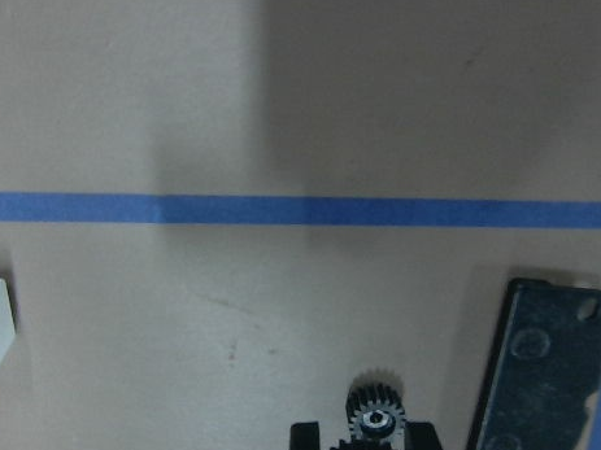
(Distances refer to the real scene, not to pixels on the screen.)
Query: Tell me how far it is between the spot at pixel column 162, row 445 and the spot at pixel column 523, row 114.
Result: 17.9 centimeters
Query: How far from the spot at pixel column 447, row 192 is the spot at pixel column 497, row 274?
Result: 3.8 centimeters
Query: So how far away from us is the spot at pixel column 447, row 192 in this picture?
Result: 20.6 centimeters
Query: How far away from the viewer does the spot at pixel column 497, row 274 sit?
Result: 21.8 centimeters
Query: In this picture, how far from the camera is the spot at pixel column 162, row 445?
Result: 23.5 centimeters
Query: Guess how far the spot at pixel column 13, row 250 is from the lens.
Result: 20.5 centimeters
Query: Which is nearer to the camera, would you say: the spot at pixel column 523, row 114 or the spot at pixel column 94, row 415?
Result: the spot at pixel column 523, row 114
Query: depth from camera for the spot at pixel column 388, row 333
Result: 22.4 centimeters
